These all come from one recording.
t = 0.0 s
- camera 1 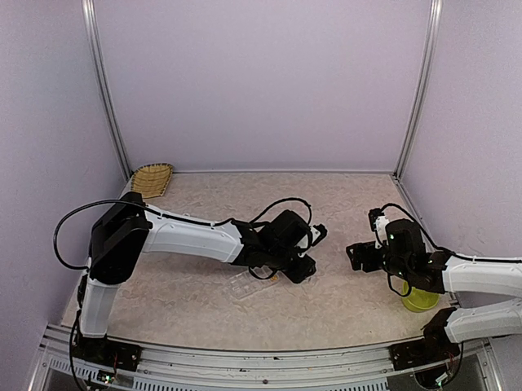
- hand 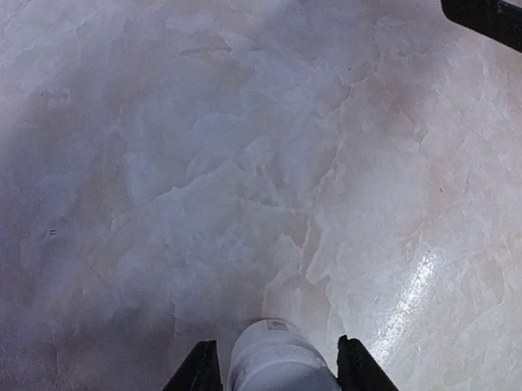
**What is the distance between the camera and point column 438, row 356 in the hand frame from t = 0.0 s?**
Maybe 5.5 in.

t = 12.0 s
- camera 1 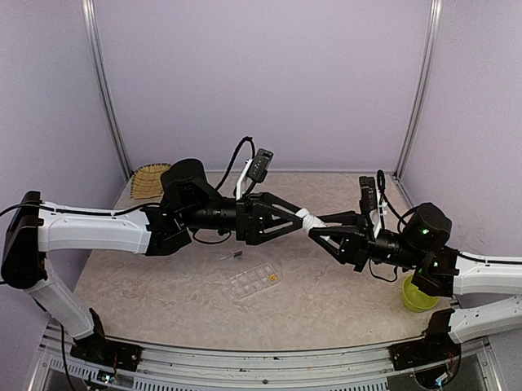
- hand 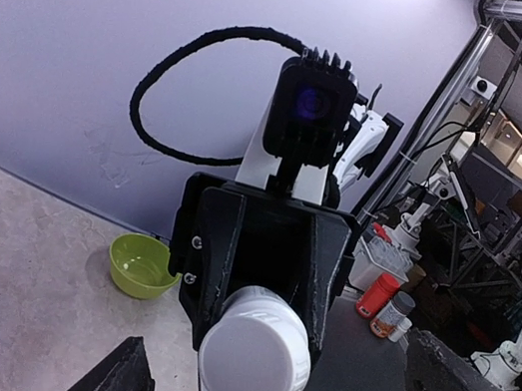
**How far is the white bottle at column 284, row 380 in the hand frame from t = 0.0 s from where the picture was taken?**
Maybe 2.9 in.

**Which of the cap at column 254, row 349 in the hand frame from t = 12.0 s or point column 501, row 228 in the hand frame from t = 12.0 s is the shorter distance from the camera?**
The cap at column 254, row 349 in the hand frame from t = 12.0 s, by the look of it.

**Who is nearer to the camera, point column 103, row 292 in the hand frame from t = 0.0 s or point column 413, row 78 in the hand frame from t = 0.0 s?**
Looks like point column 103, row 292 in the hand frame from t = 0.0 s.

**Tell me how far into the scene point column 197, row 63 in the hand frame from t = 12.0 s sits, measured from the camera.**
Looks like 22.4 in.

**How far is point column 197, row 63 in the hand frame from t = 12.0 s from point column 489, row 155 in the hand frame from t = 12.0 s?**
Looks like 173.0 in.

